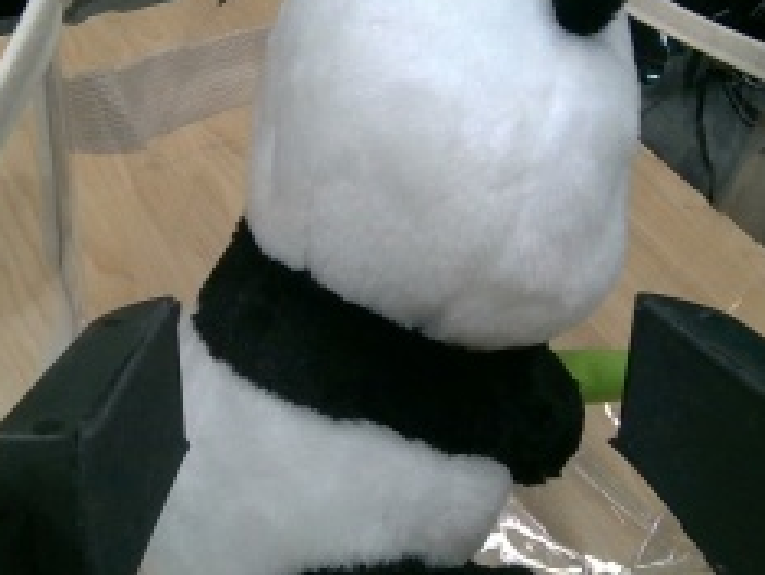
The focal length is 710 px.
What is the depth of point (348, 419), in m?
0.159
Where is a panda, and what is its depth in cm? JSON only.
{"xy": [420, 207], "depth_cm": 14.2}
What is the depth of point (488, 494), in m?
0.165
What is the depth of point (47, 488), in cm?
6.8
